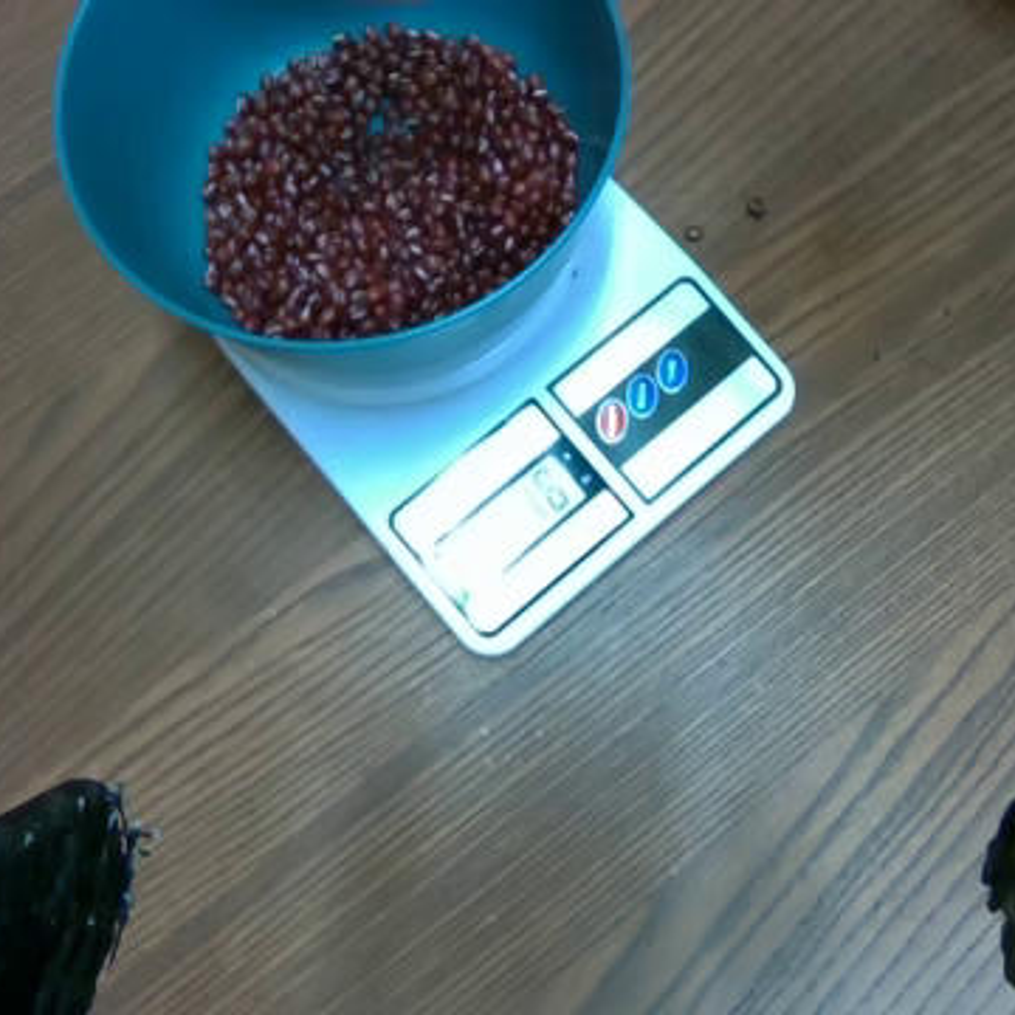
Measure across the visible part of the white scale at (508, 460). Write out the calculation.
Actual size ≈ 15.3 cm
Opposite edges: (352, 509), (675, 244)
Apparent size = sqrt((675 - 352)^2 + (509 - 244)^2) = 418 px
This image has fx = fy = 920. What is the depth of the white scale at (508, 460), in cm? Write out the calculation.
Depth = focal length * actual size / apparent size = 920 * 15.3 / 418 = 33.7 cm
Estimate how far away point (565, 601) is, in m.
0.32
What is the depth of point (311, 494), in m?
0.35
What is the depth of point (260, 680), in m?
0.33
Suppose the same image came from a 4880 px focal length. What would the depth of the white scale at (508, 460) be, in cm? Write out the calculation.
Depth = focal length * actual size / apparent size = 4880 * 15.3 / 418 = 178.6 cm
